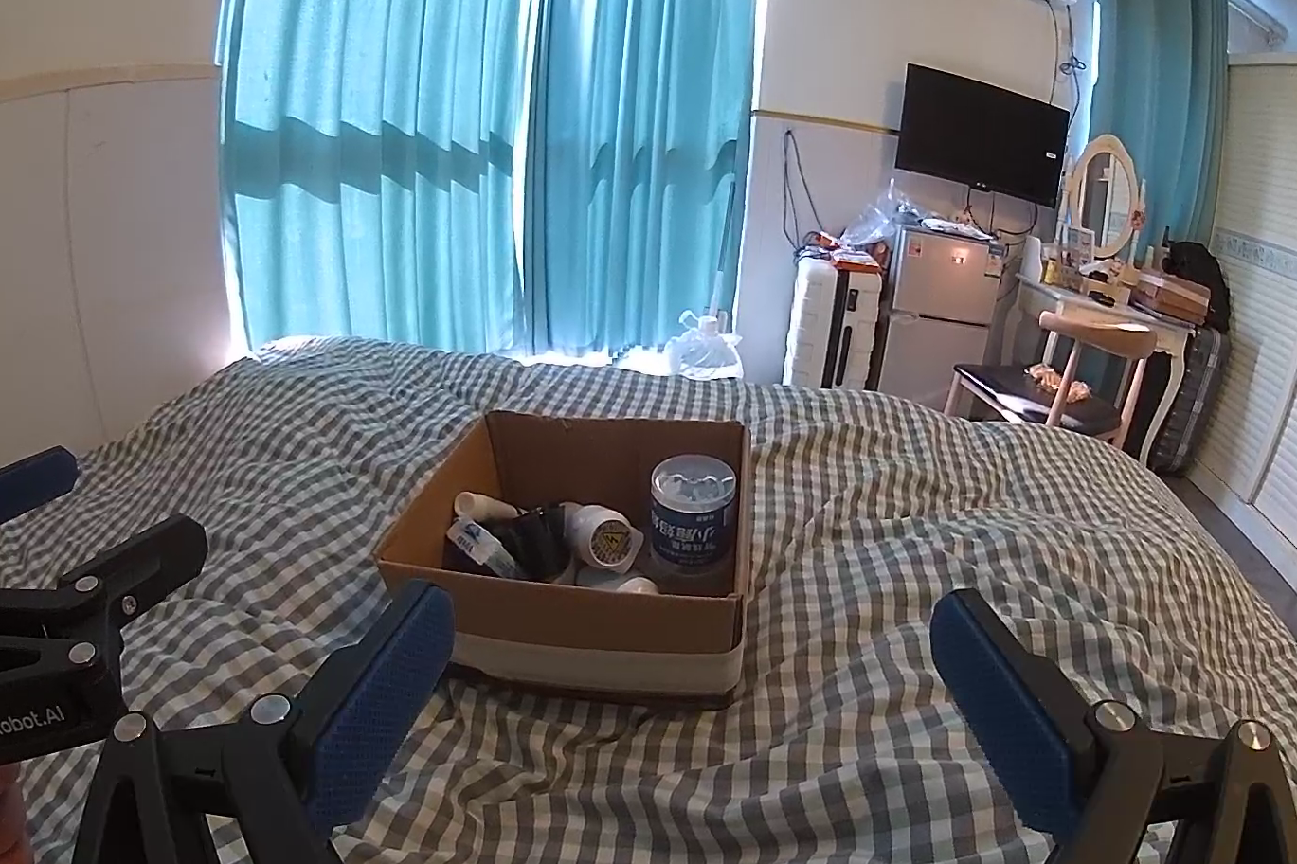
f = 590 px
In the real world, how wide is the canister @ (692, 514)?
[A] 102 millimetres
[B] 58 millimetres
[B]
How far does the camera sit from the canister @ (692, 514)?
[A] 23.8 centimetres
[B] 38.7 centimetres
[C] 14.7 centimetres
[B]
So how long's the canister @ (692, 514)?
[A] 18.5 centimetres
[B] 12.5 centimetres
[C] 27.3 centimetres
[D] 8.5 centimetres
[D]
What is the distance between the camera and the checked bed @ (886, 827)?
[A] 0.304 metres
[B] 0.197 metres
[B]
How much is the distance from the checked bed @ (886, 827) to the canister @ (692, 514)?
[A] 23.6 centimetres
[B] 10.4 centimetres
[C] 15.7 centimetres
[A]
